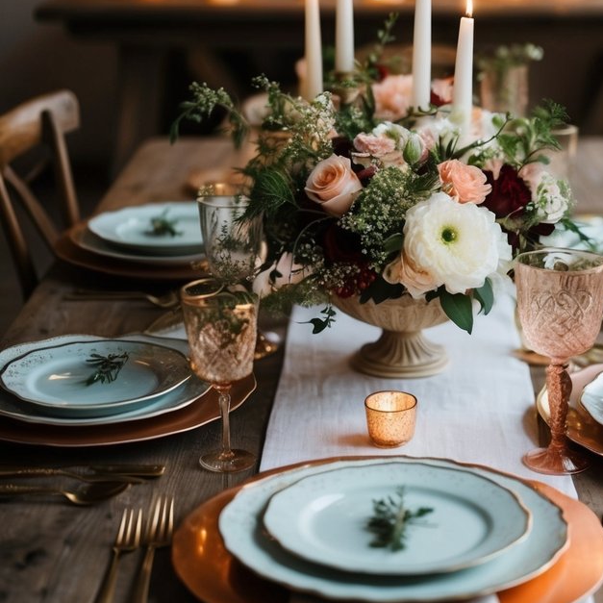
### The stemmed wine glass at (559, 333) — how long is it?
approx. 0.6 ft

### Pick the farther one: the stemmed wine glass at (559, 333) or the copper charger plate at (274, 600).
the stemmed wine glass

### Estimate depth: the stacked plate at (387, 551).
approx. 4.5 ft

